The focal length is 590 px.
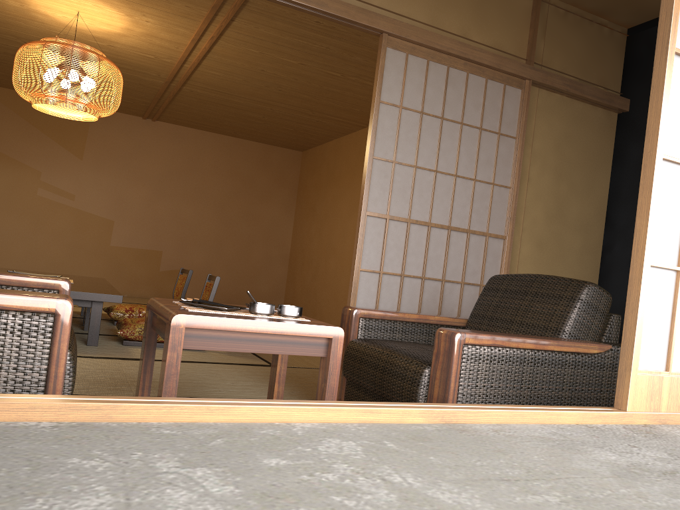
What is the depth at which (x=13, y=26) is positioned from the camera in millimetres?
5239

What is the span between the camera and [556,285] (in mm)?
2451

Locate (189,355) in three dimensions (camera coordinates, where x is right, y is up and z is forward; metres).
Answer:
(-1.01, -0.60, 3.97)

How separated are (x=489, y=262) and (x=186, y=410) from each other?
3676mm

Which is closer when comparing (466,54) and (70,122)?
(466,54)

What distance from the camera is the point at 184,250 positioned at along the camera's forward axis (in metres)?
8.49

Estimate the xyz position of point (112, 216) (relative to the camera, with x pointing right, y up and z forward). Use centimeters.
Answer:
(-312, 68, 807)

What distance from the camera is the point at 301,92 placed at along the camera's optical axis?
614cm

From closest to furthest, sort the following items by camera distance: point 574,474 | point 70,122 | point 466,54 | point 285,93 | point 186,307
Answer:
1. point 574,474
2. point 186,307
3. point 466,54
4. point 285,93
5. point 70,122

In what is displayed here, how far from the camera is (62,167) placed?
7791mm

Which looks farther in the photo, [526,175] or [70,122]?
[70,122]

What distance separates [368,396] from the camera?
2375 millimetres

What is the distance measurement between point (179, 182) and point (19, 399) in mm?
7827

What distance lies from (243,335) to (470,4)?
253 cm

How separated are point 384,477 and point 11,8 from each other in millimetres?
5397

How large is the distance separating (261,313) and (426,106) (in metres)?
2.83

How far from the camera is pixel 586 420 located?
1454mm

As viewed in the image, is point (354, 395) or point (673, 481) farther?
point (354, 395)

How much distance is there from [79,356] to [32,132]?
533 cm

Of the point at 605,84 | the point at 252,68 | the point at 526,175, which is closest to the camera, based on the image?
the point at 526,175

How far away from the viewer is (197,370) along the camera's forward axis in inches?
137

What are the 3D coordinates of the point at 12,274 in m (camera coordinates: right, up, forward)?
(-1.13, -0.03, 2.02)

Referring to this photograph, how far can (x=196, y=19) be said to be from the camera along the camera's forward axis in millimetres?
4583
